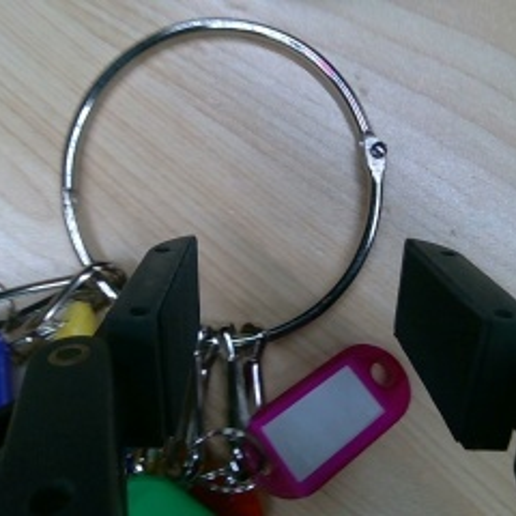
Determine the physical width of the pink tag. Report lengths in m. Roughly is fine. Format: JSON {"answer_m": 0.02}
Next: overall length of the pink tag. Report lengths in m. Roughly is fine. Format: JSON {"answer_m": 0.05}
